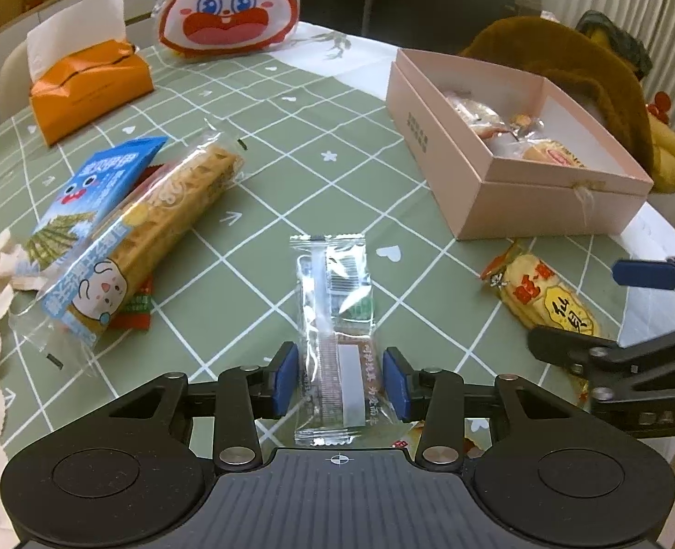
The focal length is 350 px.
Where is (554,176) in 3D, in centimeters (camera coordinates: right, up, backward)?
(13.7, 6.2, -18.1)

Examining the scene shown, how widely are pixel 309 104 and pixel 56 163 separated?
0.28 meters

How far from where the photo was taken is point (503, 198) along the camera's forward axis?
0.19 meters

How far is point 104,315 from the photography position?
0.465ft

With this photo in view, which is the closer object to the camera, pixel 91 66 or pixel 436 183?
pixel 436 183

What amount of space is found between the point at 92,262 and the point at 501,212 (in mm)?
237

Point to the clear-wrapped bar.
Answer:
(334, 317)

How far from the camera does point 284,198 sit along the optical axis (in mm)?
233

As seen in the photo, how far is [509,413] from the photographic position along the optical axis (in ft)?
0.24

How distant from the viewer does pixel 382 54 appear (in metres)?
0.42

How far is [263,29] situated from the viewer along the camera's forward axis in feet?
1.28

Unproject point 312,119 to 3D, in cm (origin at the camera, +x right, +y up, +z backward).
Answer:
(-2.3, 14.4, -29.9)

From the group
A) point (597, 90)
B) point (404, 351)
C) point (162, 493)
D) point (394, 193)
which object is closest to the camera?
point (162, 493)

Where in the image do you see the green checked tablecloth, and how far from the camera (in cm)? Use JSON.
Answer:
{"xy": [263, 119], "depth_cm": 29.5}

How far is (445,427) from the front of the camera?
0.07 m

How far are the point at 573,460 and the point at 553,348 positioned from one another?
0.376 ft

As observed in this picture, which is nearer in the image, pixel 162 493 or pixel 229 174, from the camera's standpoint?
pixel 162 493

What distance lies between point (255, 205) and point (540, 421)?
0.683 ft

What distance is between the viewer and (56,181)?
0.24 meters
